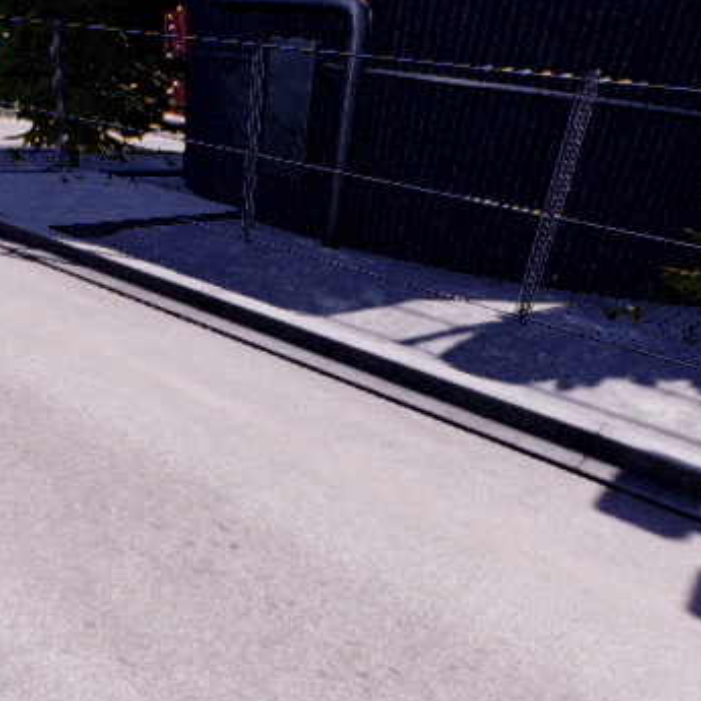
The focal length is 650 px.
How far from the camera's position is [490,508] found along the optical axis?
511 cm

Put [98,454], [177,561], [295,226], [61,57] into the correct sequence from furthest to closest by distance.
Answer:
[61,57] → [295,226] → [98,454] → [177,561]

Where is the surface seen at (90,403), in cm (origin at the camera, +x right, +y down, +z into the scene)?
(-238, 51, 578)

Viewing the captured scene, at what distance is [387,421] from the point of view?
6.36 metres

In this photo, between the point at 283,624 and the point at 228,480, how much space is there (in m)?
1.60

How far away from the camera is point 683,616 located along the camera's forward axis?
13.8ft

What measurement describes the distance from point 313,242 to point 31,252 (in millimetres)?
5324

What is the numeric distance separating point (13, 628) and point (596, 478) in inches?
188

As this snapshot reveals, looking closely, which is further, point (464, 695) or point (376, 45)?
point (376, 45)

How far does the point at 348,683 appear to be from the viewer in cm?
320

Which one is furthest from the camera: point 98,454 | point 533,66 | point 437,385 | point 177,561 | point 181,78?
point 181,78

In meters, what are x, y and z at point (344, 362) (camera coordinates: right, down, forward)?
(-0.09, 0.20, 7.51)

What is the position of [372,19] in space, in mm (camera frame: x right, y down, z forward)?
(309, -5368, 12207)

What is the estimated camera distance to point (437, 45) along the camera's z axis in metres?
11.8

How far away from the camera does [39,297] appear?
27.3 ft

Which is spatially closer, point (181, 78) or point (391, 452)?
point (391, 452)

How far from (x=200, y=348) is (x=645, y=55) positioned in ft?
27.7

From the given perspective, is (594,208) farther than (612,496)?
Yes

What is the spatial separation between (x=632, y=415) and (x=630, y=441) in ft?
6.67

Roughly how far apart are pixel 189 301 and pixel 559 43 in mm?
7140

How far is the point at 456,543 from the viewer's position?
4585mm

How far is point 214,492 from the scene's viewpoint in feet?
15.5

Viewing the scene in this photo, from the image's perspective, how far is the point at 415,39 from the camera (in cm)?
1193
